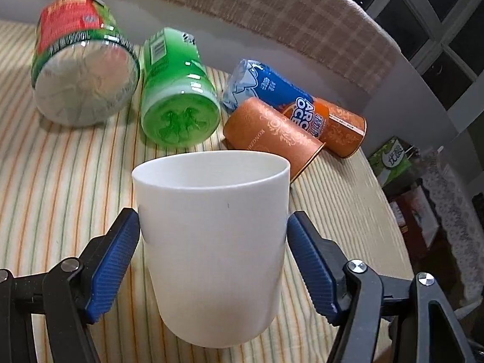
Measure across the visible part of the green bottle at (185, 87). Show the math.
Physical size ~ 5.8 cm
Edge pixels: (143, 86), (215, 89)
Size in pixels = sqrt((215 - 143)**2 + (89 - 86)**2) = 72 px
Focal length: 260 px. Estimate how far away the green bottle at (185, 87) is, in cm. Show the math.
Distance = focal length * physical size / size in pixels = 260 * 5.8 / 72 = 20.9 cm
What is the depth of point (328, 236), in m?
0.253
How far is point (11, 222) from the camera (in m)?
0.124
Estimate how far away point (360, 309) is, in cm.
5.3
